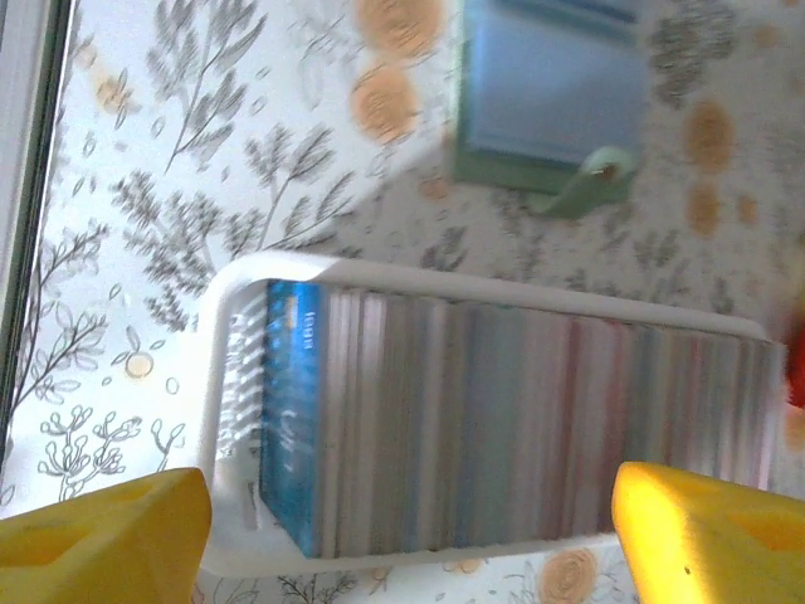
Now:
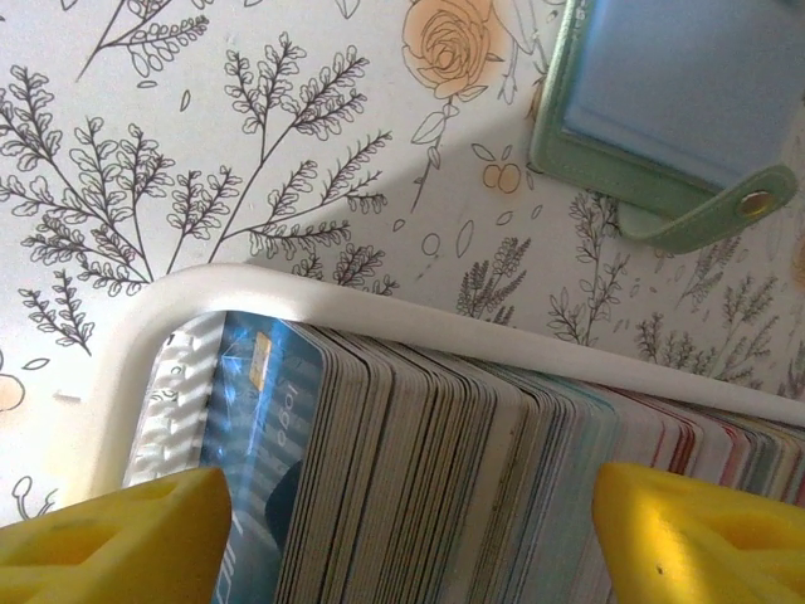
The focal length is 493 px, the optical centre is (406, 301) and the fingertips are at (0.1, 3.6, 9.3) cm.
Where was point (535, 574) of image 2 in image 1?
[482, 420]
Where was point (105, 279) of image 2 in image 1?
[191, 287]
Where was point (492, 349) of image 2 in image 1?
[431, 286]
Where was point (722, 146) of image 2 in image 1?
[591, 140]
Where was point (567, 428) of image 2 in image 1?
[483, 323]
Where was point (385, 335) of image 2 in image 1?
[362, 284]
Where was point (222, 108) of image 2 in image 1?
[246, 175]
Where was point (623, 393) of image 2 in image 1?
[533, 309]
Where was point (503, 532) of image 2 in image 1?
[453, 392]
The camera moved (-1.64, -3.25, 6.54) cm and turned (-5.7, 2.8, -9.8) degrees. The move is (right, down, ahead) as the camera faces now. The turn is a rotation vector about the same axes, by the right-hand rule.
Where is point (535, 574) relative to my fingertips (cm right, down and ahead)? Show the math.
Match in image 1: (482, 420)
Lens distortion: small
With the camera's turn undone = (482, 420) rotated by (5.7, -2.8, 9.8) degrees = (440, 378)
Parallax in y = 378 − 574 = -196 px
Pixels from centre = 378 − 301 = 77 px
Depth = (focal length × move down − pixels from centre × move ahead) ÷ parallax = (493 × (-3.25) − 77 × 6.54) ÷ (-196) = (-1602.25 − 503.58) ÷ (-196) = -2105.83 ÷ (-196) = 10.7 cm
Right of the camera = (x − centre x) × depth ÷ focal length = (535 − 406) × 10.7 ÷ 493 = 2.8 cm
Down from the camera = (y − centre y) × depth ÷ focal length = (574 − 301) × 10.7 ÷ 493 = 5.9 cm
Offset = (right, down, depth) − fingertips = (2.8, 5.9, 10.7) − (0.1, 3.6, 9.3) = (2.7, 2.3, 1.4) cm
Between the fingers? no
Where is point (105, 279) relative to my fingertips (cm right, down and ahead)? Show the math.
Match in image 1: (191, 287)
Lens distortion: small
With the camera's turn undone = (191, 287) rotated by (5.7, -2.8, 9.8) degrees = (169, 197)
Parallax in y = 197 − 279 = -82 px
Pixels from centre = 197 − 301 = -104 px
Depth = (focal length × move down − pixels from centre × move ahead) ÷ parallax = (493 × (-3.25) − (-104) × 6.54) ÷ (-82) = (-1602.25 − (-680.16)) ÷ (-82) = -922.09 ÷ (-82) = 11.2 cm
Right of the camera = (x − centre x) × depth ÷ focal length = (105 − 406) × 11.2 ÷ 493 = -6.8 cm
Down from the camera = (y − centre y) × depth ÷ focal length = (279 − 301) × 11.2 ÷ 493 = -0.5 cm
Offset = (right, down, depth) − fingertips = (-6.8, -0.5, 11.2) − (0.1, 3.6, 9.3) = (-6.9, -4.1, 1.9) cm
Between the fingers? no
